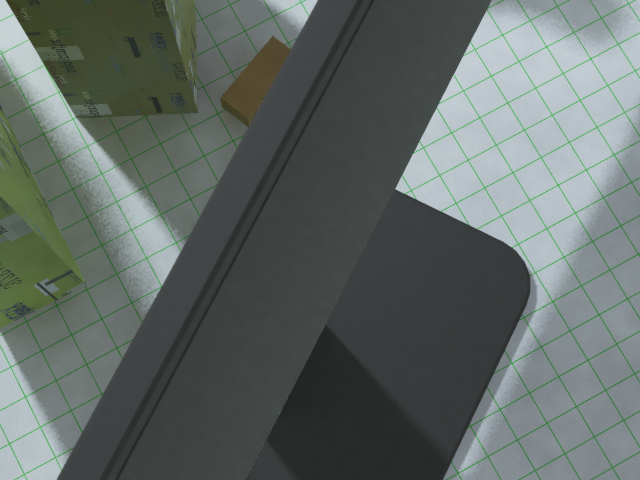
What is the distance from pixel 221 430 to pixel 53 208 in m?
0.36

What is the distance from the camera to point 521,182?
2.267 ft

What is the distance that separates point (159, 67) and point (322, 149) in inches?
14.23

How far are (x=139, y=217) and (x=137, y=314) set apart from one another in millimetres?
53

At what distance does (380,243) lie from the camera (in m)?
0.67

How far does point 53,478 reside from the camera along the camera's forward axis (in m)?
0.66

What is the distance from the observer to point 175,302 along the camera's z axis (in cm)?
23.1

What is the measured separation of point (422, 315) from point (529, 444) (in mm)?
87

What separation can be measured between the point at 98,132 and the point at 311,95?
18.67 inches

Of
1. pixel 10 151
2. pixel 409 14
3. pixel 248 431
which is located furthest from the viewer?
pixel 10 151

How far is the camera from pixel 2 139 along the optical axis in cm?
61.7

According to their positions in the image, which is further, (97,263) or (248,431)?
(97,263)

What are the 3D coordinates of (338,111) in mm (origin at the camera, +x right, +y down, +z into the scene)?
(4, -28, 279)

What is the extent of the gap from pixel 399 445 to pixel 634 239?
0.558 feet

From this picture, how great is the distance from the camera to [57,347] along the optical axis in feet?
2.20

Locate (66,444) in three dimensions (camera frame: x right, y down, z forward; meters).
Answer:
(-0.132, 0.107, 0.660)

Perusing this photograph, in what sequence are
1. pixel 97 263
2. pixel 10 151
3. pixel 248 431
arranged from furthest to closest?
pixel 97 263 → pixel 10 151 → pixel 248 431

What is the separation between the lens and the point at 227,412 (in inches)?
13.67

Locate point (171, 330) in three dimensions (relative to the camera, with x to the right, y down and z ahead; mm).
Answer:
(-27, 16, 230)

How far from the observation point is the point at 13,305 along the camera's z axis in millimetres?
646

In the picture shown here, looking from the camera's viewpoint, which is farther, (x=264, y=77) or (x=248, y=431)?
(x=264, y=77)

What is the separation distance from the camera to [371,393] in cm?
65.6
